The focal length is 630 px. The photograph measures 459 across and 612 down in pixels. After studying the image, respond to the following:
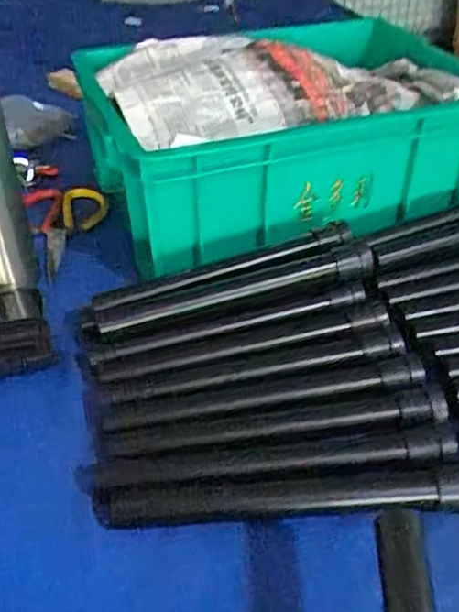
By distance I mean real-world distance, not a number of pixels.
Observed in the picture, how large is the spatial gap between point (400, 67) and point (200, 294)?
412 mm

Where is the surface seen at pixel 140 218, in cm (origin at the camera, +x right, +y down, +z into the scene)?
(-8.3, -8.1, 60.1)

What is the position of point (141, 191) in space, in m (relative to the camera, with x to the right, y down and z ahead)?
(-0.077, -0.099, 0.564)

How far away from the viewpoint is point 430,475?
0.414 metres

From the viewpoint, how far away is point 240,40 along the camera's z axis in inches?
28.16

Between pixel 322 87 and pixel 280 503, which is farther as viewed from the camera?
pixel 322 87

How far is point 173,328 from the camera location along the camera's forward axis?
0.535 m

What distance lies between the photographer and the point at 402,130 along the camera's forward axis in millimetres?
598

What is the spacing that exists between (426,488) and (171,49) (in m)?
0.557

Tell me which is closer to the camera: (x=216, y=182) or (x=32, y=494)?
(x=32, y=494)

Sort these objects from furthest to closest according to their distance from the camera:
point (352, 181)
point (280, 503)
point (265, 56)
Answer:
point (265, 56)
point (352, 181)
point (280, 503)

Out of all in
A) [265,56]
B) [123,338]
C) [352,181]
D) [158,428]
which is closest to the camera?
[158,428]

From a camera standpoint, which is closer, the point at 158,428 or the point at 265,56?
the point at 158,428

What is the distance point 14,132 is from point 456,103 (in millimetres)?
517

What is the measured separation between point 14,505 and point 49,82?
2.714 ft

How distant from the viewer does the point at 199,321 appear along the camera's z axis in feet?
1.770

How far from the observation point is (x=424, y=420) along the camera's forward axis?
1.487ft

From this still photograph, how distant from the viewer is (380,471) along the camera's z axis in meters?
0.421

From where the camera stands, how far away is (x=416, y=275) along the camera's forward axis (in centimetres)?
59.5

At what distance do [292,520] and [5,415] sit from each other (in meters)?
0.236

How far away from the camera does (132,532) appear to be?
1.333ft

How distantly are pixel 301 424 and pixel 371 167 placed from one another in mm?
283

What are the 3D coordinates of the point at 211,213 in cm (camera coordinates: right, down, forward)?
(-1.7, -8.4, 58.5)
